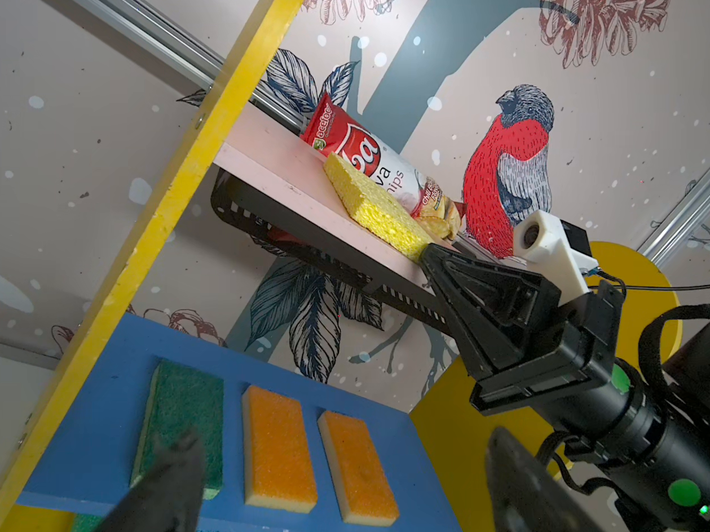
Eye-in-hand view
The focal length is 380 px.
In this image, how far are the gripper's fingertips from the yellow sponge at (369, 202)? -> 169 millimeters
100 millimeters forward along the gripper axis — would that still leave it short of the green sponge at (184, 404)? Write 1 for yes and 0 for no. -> 1
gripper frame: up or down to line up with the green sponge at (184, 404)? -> Down
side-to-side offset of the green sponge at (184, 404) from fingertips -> Left by 148 millimeters
